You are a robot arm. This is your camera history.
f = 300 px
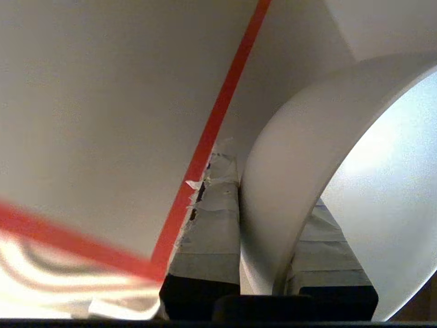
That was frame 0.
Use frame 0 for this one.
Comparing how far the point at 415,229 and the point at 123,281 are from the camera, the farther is the point at 123,281.
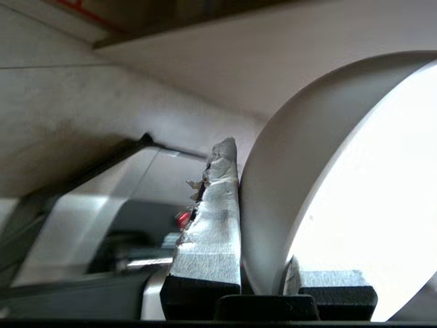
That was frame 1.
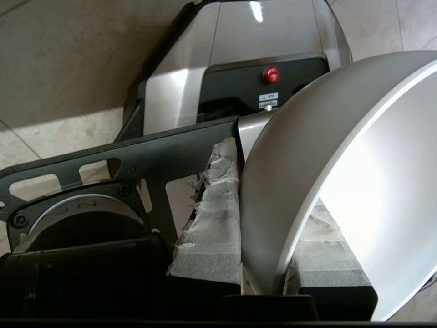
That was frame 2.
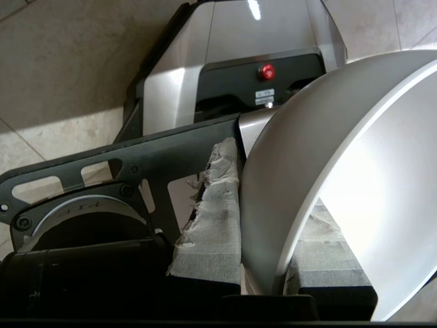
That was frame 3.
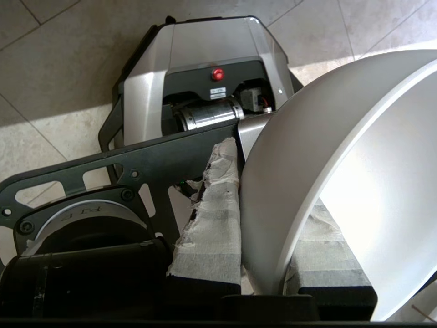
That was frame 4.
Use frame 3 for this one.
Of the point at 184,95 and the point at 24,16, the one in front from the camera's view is the point at 184,95.
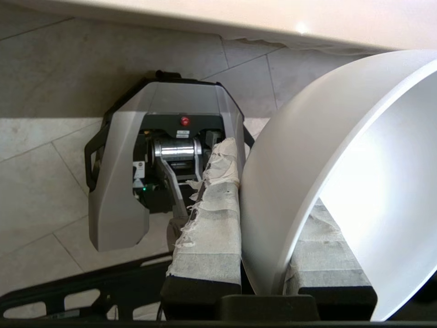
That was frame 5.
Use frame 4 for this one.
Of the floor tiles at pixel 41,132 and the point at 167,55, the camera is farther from the floor tiles at pixel 41,132.
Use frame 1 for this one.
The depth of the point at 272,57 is 33.7 cm.
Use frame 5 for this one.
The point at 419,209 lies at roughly 17.7 cm from the camera.
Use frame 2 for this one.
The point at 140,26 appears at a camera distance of 62.5 cm.
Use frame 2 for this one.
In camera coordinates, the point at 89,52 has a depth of 60.1 cm.
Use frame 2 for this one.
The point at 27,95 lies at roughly 57.8 cm from the camera.
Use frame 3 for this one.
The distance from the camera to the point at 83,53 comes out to 61.0 cm.
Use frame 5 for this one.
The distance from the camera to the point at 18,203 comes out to 105.3 cm.
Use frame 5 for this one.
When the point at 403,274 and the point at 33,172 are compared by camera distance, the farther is the point at 33,172.
